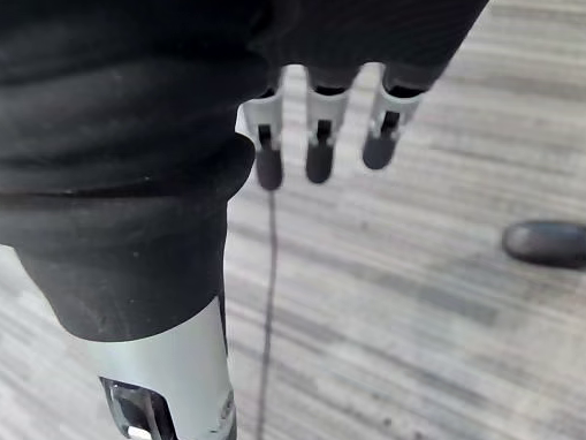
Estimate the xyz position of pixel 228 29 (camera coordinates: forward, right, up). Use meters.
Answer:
(0.053, -0.010, 0.029)

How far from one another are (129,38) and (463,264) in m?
0.595

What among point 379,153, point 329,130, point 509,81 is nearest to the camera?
point 329,130

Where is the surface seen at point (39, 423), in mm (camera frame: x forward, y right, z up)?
(843, -597, -480)

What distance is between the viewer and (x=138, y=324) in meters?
0.072

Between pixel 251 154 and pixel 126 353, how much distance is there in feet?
0.162

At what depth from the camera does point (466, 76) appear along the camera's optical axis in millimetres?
609

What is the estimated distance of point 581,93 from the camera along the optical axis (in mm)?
535

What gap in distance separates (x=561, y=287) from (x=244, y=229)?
1.812 feet

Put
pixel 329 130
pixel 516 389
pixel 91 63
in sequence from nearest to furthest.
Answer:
pixel 91 63, pixel 329 130, pixel 516 389

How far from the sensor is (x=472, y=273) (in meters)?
0.544

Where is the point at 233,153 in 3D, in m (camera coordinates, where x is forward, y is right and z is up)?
(0.067, -0.011, 0.013)

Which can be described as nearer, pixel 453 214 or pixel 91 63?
pixel 91 63

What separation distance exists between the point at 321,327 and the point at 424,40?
0.588 metres

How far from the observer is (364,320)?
23.40 inches

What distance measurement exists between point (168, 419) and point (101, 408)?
877mm

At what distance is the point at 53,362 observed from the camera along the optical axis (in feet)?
2.831

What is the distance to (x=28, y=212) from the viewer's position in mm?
57

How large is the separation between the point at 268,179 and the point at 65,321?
117 millimetres

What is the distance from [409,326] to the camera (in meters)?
0.565

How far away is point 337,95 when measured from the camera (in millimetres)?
131

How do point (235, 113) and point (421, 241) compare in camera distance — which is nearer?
point (235, 113)

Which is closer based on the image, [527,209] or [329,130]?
[329,130]
